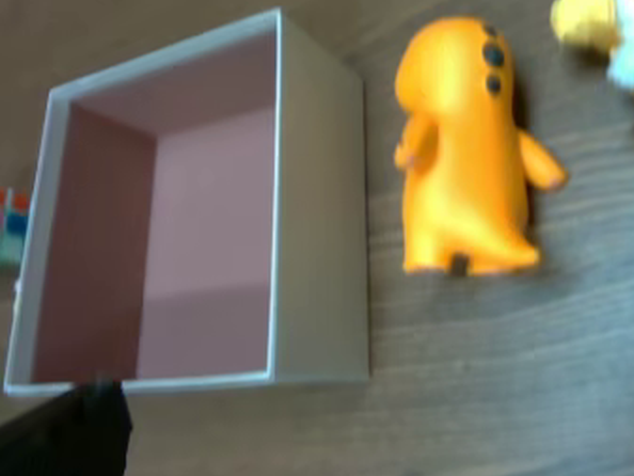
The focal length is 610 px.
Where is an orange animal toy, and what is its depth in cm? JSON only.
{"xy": [471, 158], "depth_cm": 29.4}
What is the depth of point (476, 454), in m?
0.314
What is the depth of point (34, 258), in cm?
37.3
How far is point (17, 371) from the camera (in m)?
0.352
